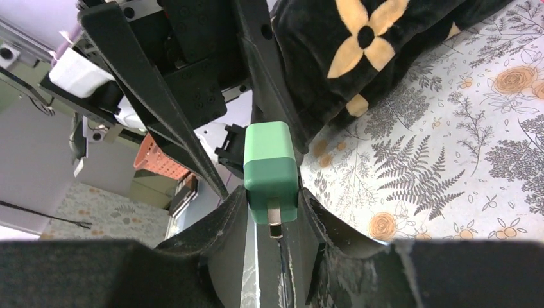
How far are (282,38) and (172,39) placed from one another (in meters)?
0.280

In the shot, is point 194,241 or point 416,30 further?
point 416,30

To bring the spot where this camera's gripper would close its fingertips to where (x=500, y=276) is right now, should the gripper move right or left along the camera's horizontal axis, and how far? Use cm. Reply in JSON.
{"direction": "right", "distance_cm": 2.6}

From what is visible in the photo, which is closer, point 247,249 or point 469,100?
point 469,100

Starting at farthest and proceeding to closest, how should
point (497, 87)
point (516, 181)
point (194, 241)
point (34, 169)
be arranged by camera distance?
point (34, 169), point (497, 87), point (516, 181), point (194, 241)

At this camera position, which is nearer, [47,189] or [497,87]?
[497,87]

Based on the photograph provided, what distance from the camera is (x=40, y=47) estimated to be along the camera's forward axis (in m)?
0.666

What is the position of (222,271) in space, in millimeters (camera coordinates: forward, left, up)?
(67, 12, -28)

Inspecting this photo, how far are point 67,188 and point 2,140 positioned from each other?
487 mm

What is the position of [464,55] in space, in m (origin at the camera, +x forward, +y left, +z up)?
(0.395, -0.274, 0.146)

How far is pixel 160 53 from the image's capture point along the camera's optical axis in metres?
0.183

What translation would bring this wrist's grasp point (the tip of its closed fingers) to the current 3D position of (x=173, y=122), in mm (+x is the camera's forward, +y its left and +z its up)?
(14, 59, 39)

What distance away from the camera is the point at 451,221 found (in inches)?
12.07

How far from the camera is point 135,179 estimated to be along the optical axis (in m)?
2.560

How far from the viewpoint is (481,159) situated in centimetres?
31.4

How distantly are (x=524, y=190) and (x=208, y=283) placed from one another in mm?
339

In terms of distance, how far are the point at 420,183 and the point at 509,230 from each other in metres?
0.104

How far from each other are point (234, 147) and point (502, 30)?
43.2 cm

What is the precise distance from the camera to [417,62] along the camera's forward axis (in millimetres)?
458

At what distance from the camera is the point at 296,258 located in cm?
45.1

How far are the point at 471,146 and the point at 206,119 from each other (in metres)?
0.309

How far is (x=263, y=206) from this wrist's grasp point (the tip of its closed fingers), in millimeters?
11

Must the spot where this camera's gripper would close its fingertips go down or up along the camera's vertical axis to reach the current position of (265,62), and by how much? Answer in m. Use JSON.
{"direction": "up", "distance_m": 0.078}

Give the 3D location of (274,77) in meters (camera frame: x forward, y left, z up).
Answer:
(0.178, 0.000, 0.051)

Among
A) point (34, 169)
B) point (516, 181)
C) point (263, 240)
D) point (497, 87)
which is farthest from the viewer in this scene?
point (34, 169)

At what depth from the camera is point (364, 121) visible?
487 millimetres

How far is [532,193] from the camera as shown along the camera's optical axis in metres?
0.266
